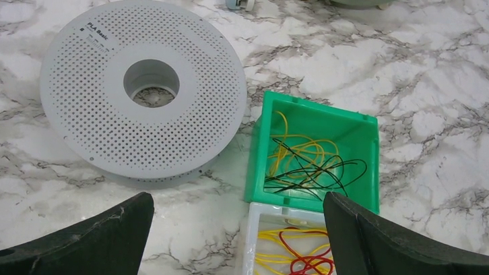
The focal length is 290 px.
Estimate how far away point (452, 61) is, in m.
0.523
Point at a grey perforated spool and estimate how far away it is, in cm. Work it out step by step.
Pixel: (137, 45)
Endpoints: (60, 32), (225, 145)
Span in pixels = √((225 - 60)² + (145 - 32)²) = 200 px
Physical span ≈ 19.7 cm
Depth = focal length · physical span / span in pixels = 290 · 19.7 / 200 = 28.6 cm
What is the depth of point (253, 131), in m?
0.383
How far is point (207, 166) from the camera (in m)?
0.357
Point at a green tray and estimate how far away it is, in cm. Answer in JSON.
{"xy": [317, 120], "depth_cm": 34.7}
